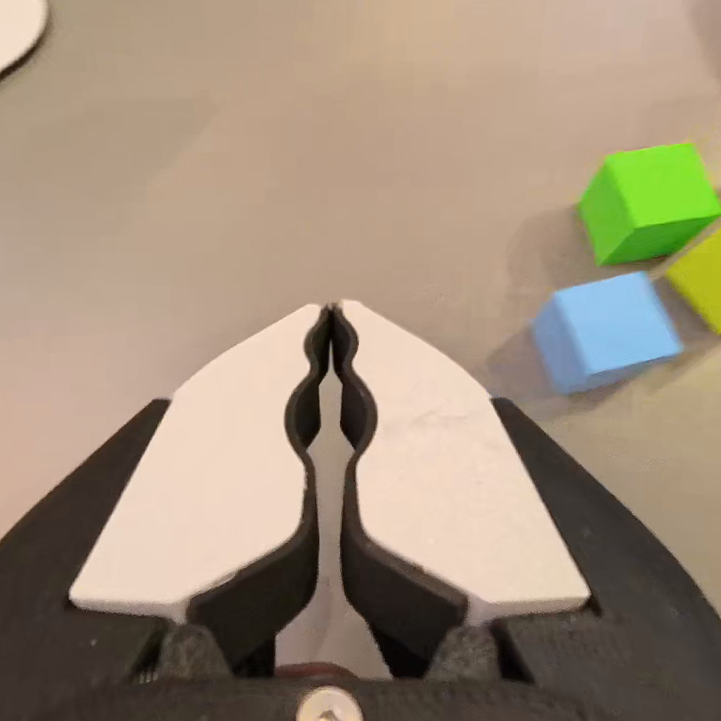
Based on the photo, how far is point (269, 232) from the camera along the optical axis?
18.6 cm

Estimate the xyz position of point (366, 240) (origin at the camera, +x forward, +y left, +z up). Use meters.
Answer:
(0.184, 0.000, 0.043)

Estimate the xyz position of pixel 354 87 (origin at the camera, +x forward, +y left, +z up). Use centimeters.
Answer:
(20.4, 0.4, 10.6)

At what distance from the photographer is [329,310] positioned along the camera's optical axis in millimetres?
126

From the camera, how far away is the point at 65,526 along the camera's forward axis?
2.75 inches

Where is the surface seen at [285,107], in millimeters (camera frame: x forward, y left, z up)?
(202, 30, 98)

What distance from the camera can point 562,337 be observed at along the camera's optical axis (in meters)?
0.154

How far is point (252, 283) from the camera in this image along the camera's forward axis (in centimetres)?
18.0

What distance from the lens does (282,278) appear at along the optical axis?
180 mm

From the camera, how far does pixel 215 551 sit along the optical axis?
0.223ft

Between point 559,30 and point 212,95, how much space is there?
0.453 ft

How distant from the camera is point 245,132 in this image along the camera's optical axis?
7.80 inches

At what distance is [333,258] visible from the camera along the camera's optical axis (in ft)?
0.599
